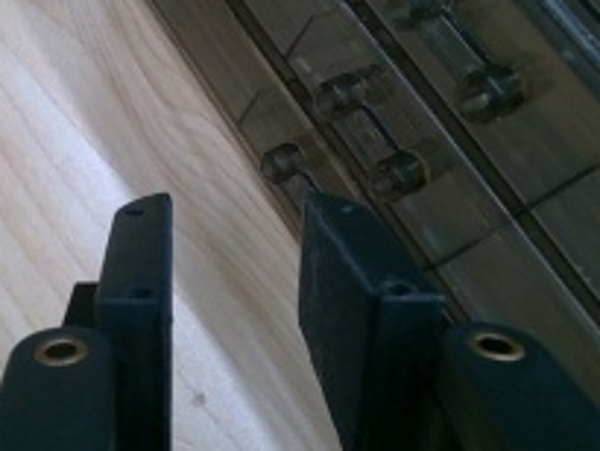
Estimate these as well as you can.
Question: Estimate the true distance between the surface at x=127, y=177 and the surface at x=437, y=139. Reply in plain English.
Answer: Around 91 mm, point to point.

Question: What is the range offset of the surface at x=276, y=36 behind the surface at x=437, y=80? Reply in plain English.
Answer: That's about 36 mm.

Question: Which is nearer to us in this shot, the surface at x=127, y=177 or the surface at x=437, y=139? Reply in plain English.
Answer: The surface at x=437, y=139 is nearer the lens.

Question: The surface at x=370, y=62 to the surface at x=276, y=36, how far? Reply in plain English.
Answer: approx 34 mm

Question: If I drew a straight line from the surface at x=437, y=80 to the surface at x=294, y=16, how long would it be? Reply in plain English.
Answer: Close to 50 mm.

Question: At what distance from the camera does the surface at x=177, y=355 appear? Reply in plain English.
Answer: The surface at x=177, y=355 sits about 175 mm away.

